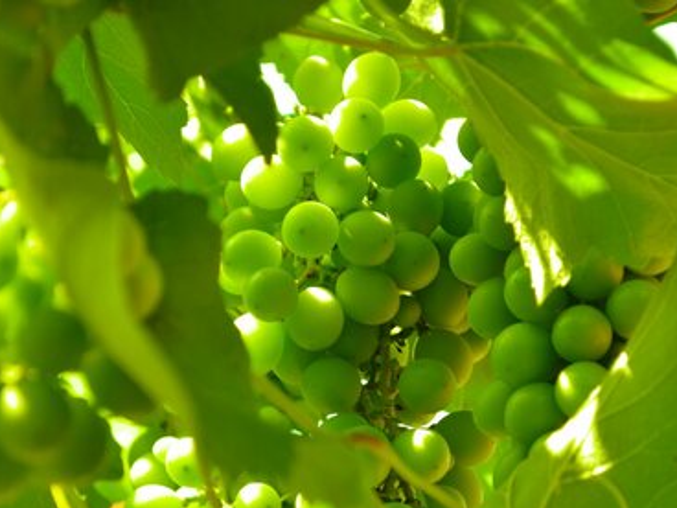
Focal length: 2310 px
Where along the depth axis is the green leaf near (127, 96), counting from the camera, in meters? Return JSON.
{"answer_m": 0.631}
